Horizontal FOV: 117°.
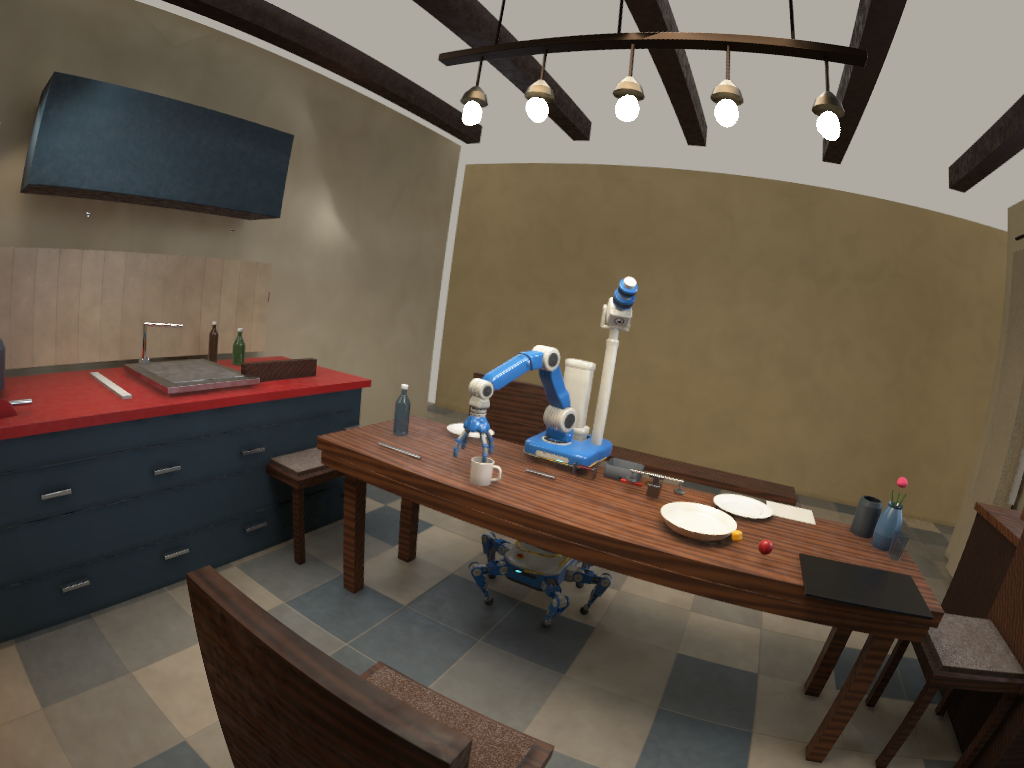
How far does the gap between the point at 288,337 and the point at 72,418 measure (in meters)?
2.199

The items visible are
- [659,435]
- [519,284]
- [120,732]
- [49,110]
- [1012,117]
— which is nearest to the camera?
[120,732]

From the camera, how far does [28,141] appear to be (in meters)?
1.497

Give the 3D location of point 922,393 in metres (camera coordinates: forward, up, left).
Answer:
(3.894, -0.096, -4.169)

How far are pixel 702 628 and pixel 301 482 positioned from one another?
217.8 cm

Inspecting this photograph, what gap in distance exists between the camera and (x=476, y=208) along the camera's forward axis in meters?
6.023

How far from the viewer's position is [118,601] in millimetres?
1631

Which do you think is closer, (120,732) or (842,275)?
(120,732)

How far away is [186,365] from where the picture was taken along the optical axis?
2.386 m

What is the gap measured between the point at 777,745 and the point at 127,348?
3.749 m

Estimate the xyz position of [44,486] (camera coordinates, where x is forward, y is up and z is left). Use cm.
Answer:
(131.5, -39.8, 181.7)

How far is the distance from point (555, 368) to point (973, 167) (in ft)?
10.659

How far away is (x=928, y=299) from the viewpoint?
3783 millimetres

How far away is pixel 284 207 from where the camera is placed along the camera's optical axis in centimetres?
322.8

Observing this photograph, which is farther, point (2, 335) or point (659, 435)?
point (659, 435)

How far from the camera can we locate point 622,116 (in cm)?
131.6

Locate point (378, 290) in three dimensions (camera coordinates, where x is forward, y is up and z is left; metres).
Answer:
(4.346, 0.841, 1.201)

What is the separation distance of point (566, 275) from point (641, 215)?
1.093 meters

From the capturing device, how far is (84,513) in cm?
148.6

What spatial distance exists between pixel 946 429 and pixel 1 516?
6.922 meters

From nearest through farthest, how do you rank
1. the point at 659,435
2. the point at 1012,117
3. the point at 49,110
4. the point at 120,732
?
the point at 120,732
the point at 49,110
the point at 1012,117
the point at 659,435

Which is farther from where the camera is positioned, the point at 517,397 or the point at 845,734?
the point at 517,397

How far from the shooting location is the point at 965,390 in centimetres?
364.7
